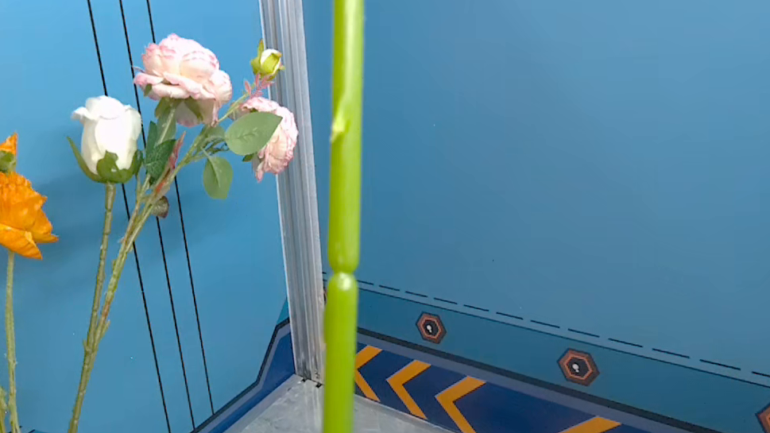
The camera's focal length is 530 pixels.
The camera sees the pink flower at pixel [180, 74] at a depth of 42 centimeters.
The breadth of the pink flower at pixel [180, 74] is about 5 centimeters.
